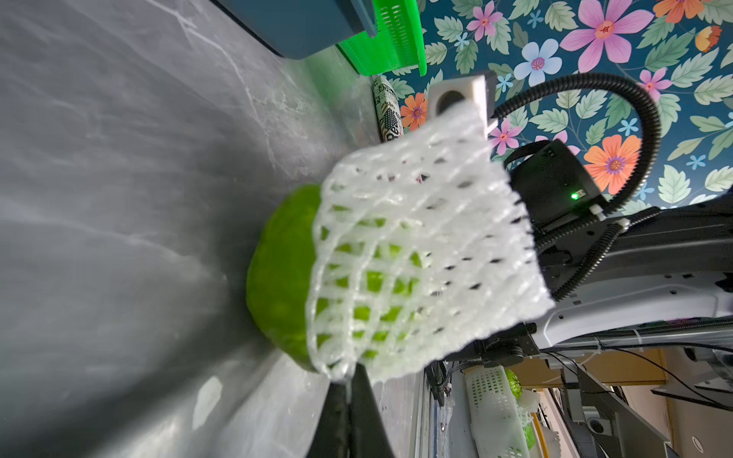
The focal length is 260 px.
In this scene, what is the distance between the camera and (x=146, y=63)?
89mm

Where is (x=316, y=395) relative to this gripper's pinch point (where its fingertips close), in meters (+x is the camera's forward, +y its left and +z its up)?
(0.039, 0.020, -0.030)

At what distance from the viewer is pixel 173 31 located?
0.103 m

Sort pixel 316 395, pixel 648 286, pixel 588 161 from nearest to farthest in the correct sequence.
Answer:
1. pixel 316 395
2. pixel 648 286
3. pixel 588 161

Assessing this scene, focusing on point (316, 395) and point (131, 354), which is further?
point (316, 395)

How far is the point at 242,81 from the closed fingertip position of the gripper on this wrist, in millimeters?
144

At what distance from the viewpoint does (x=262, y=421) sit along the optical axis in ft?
0.330

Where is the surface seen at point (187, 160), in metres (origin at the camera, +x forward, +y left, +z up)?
(0.095, 0.062, 0.024)

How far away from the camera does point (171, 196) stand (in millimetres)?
87

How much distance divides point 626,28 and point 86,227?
2.807 feet

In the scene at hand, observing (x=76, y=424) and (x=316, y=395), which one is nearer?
(x=76, y=424)

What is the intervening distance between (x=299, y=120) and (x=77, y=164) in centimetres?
13.6

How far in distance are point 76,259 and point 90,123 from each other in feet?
0.117

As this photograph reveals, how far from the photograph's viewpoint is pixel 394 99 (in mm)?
489

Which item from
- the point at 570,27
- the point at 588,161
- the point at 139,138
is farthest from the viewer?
the point at 588,161

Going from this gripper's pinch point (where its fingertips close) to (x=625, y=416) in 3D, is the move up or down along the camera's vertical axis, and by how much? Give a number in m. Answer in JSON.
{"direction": "down", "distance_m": 0.407}

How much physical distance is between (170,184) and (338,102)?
0.232 metres

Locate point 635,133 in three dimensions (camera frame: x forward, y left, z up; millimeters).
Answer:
(556, -611, 199)

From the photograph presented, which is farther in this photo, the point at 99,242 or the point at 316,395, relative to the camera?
the point at 316,395

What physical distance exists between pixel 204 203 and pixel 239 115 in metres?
0.053

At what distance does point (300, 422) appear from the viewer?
119 mm

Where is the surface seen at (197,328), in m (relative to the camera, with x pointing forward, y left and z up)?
(0.085, 0.052, -0.030)

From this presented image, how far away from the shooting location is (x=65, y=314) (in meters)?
0.058

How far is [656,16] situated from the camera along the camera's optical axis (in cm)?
50.1

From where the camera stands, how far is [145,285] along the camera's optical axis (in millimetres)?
74

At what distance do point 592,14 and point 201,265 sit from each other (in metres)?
0.819

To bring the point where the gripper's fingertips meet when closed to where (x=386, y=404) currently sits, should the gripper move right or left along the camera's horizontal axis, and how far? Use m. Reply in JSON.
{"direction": "right", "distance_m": 0.027}
